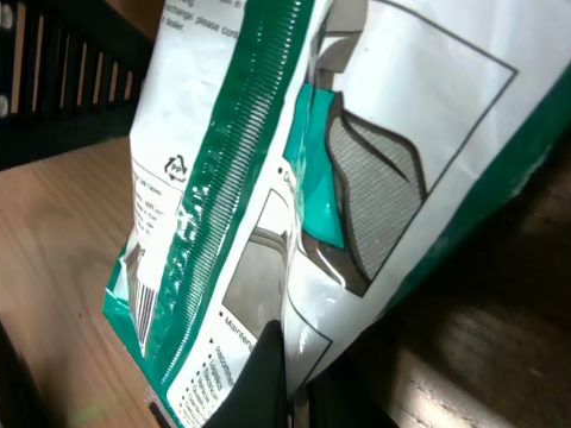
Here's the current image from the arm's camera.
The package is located 0.058 m from the end effector's fingertips.
